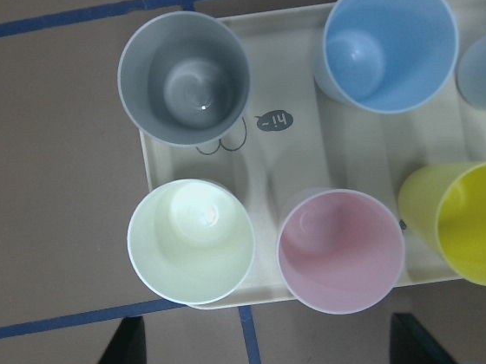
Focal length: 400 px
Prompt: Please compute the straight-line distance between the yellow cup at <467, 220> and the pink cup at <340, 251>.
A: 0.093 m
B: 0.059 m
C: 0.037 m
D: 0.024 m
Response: A

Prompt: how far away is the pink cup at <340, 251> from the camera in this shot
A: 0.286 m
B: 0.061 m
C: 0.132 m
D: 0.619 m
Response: A

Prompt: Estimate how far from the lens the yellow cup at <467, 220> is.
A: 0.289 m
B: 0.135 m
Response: A

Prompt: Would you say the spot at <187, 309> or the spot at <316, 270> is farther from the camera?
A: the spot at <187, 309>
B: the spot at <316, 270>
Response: A

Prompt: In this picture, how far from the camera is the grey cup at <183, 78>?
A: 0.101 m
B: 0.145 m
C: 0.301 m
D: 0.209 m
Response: C

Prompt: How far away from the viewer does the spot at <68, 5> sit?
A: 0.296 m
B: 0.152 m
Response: A

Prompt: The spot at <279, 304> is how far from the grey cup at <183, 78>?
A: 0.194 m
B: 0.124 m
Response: A

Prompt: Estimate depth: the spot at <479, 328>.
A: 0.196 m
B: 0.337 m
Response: B

